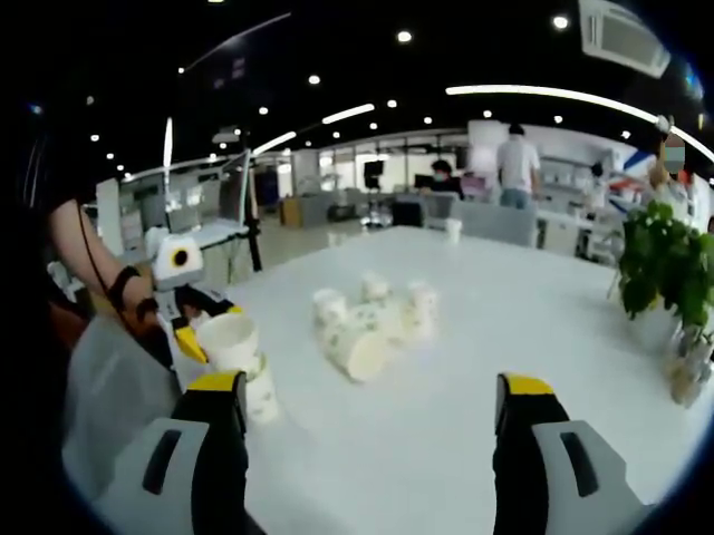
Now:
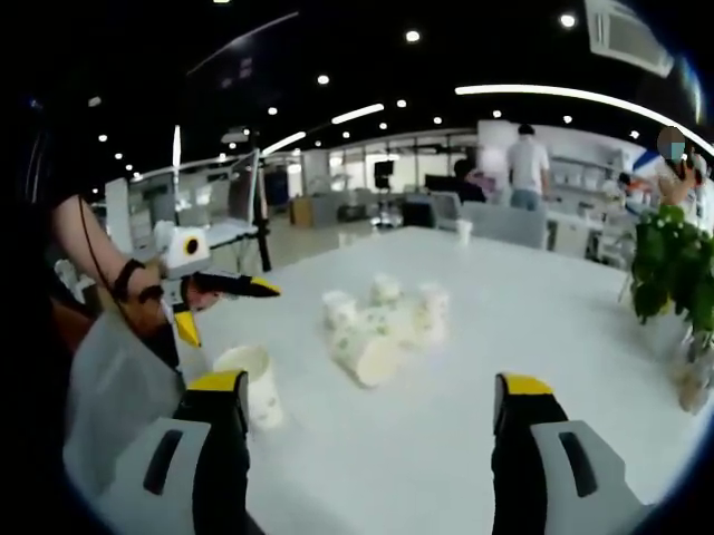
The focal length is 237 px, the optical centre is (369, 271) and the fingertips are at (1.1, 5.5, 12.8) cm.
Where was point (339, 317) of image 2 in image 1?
[330, 314]
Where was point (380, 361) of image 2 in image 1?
[371, 357]
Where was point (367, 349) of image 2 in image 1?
[358, 346]
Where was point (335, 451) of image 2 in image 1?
[329, 446]
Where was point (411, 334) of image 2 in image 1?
[400, 331]
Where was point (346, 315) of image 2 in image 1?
[336, 313]
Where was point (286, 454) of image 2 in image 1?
[281, 450]
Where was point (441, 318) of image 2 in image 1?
[429, 314]
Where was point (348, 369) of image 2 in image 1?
[339, 365]
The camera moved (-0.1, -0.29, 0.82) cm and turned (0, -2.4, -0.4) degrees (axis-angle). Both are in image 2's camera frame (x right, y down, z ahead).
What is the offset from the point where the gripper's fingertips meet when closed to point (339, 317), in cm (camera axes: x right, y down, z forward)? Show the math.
In image 1: (330, 314)
Lens distortion: small
With the camera's turn undone = (330, 314) rotated by (0, 2.4, 0.4) degrees = (340, 314)
Shift in y = 314 - 317 = -3 px, too small to triangulate
Depth by eye ≈ 35.5 cm
Right of the camera = (x - centre x) * depth / focal length = (339 - 369) * 35.5 / 237 = -4.5 cm
Down from the camera = (y - centre y) * depth / focal length = (317 - 271) * 35.5 / 237 = 6.9 cm
From the fingertips = (right, down, depth) - fingertips = (-4.5, 6.9, 35.5) - (1.1, 5.5, 12.8) = (-5.6, 1.4, 22.7) cm
Between the fingers? no
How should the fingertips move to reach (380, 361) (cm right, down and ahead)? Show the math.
In image 1: (371, 357)
Lens distortion: small
With the camera's turn undone = (371, 357) rotated by (0, 2.4, 0.4) degrees = (380, 357)
Shift in y = 357 - 361 = -4 px, too small to triangulate
Depth by eye ≈ 29.9 cm
Right of the camera ≈ 1.6 cm
Down from the camera ≈ 12.0 cm
From the fingertips = (right, down, depth) - fingertips = (1.6, 12.0, 29.9) - (1.1, 5.5, 12.8) = (0.5, 6.5, 17.1) cm
Between the fingers? no
